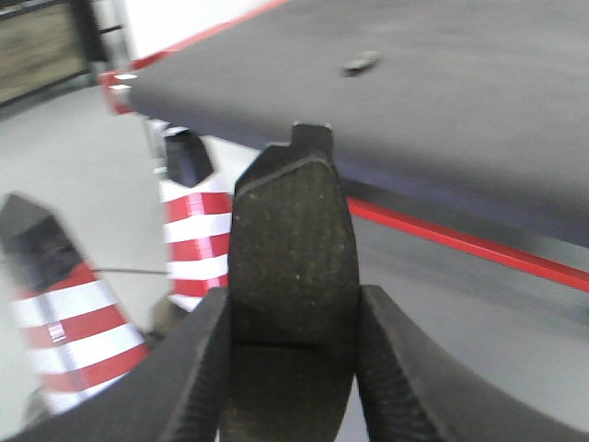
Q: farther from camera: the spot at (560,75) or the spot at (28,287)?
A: the spot at (28,287)
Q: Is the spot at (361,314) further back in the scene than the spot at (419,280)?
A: no
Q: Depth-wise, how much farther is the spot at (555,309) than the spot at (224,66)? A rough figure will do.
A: around 22 inches
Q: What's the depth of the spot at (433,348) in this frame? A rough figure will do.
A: around 3 inches
